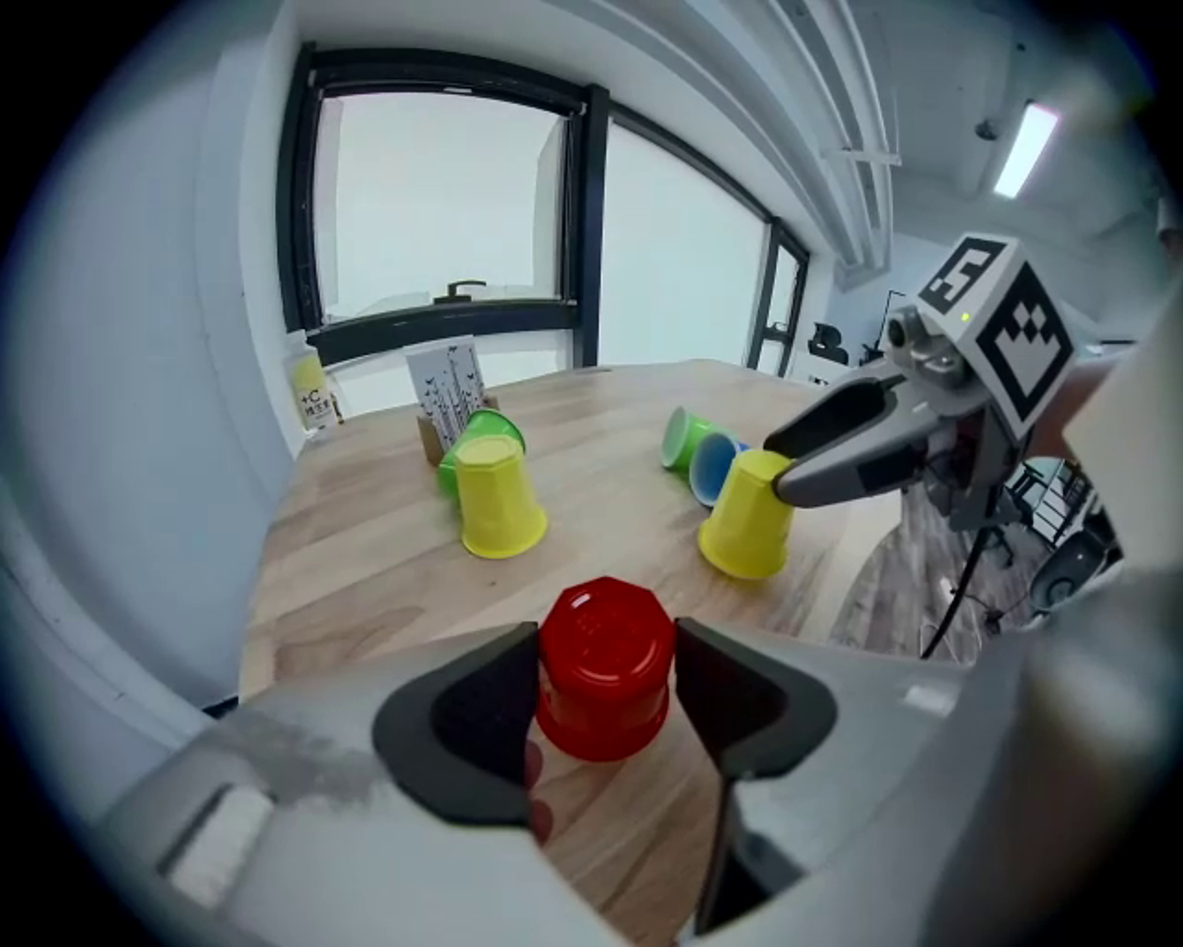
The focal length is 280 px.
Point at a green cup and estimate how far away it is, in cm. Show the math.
Position in the image: (688, 430)
Edges: (669, 469), (697, 417)
Size in pixels = sqrt((697 - 669)^2 + (469 - 417)^2) = 59 px
Physical size: about 6.5 cm
Depth = focal length * physical size / size in pixels = 280 * 6.5 / 59 = 30.8 cm
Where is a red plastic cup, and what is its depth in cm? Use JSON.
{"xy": [605, 639], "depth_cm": 9.7}
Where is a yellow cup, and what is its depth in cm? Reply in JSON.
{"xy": [745, 533], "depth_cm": 17.7}
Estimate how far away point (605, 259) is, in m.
0.909
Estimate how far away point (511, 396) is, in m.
0.539
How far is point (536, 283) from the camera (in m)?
0.866
